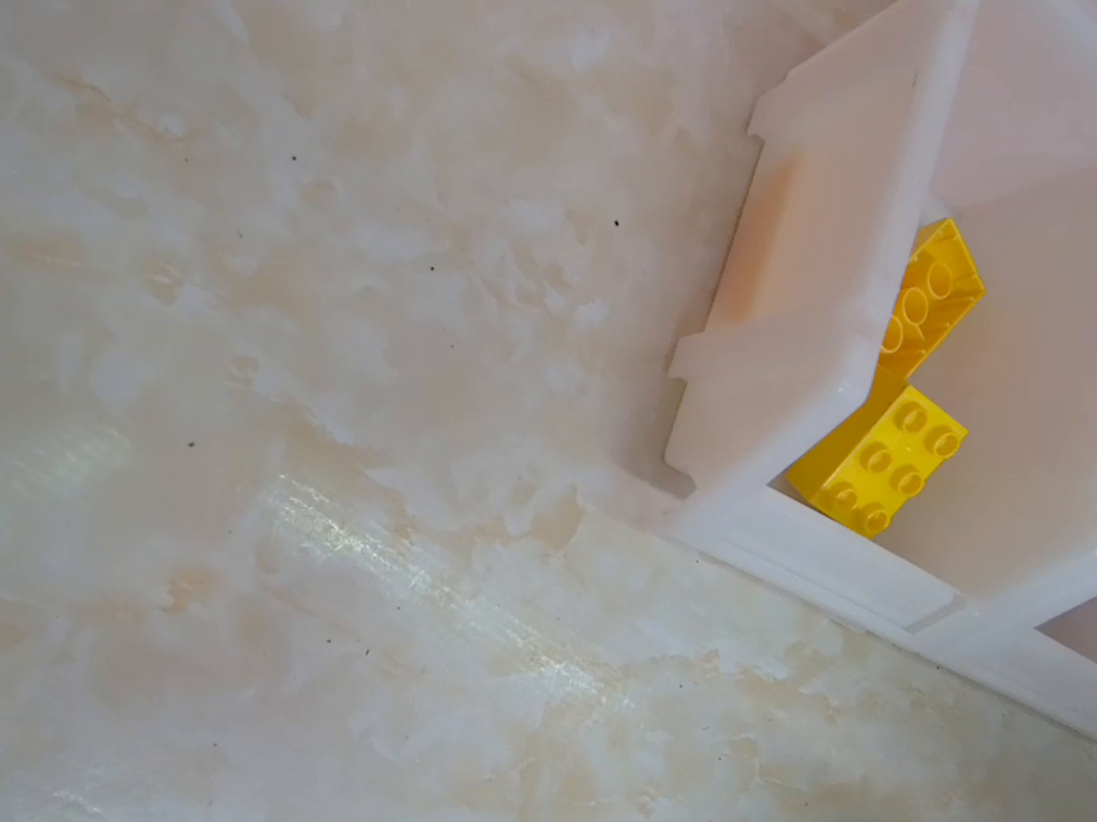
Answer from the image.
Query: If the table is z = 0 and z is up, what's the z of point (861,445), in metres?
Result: 0.032
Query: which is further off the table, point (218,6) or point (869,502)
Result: point (869,502)
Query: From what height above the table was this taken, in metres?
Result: 0.213
